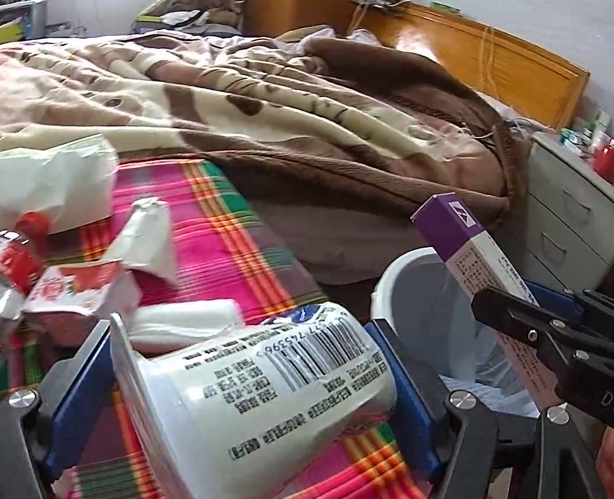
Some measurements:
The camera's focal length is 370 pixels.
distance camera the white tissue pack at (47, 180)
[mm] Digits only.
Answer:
272
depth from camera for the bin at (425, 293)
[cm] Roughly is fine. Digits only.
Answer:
42
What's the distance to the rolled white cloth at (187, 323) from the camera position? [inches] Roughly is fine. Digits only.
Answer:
9
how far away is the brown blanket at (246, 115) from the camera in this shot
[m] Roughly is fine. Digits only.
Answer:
0.70
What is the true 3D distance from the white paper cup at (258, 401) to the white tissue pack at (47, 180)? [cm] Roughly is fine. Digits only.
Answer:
31
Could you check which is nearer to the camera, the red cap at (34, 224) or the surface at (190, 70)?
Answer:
red cap at (34, 224)
